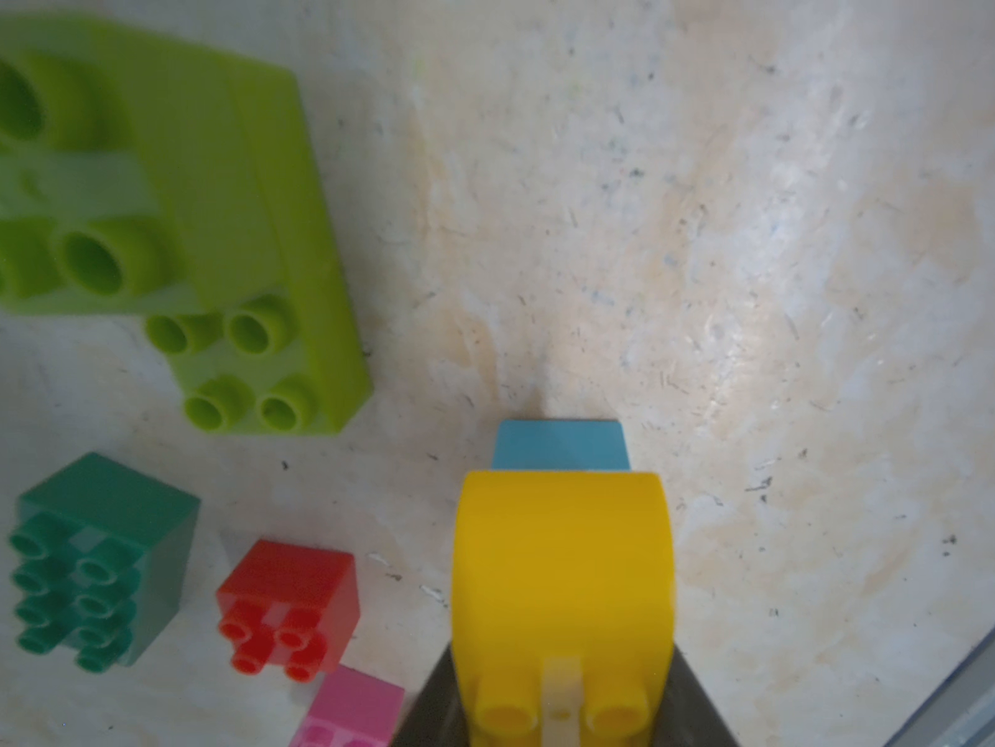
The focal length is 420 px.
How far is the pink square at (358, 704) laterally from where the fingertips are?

Measured sideways from the fingers, the position of the pink square at (358, 704) is 7.3cm to the left.

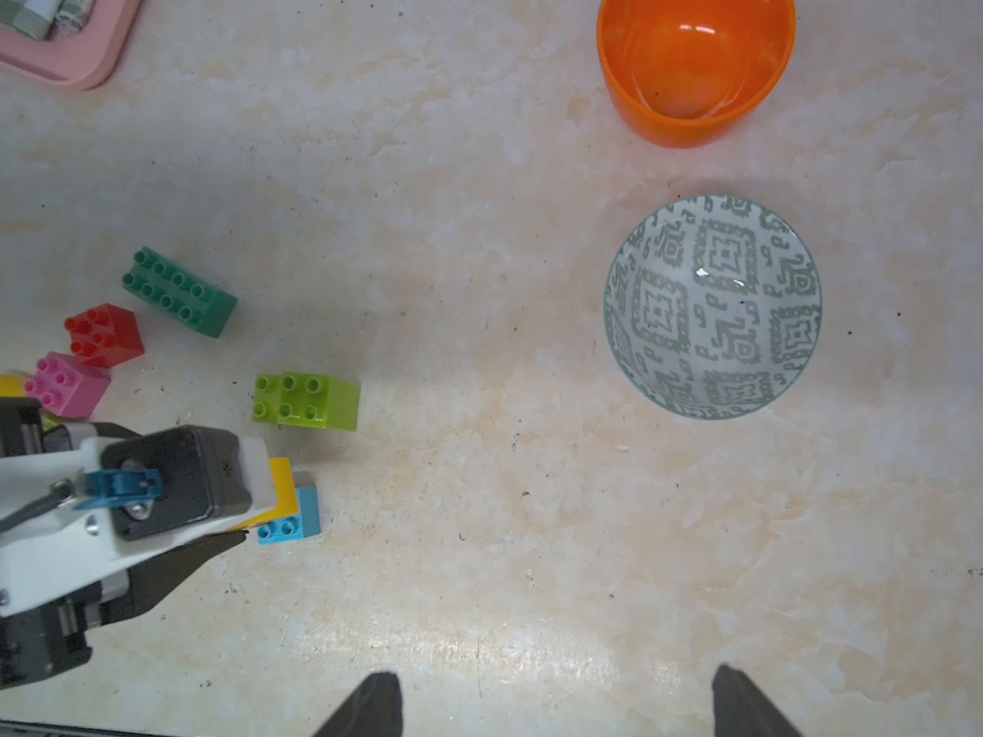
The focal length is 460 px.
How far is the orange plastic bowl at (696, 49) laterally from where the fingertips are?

Measured sideways from the fingers, the position of the orange plastic bowl at (696, 49) is 8.3cm to the right.

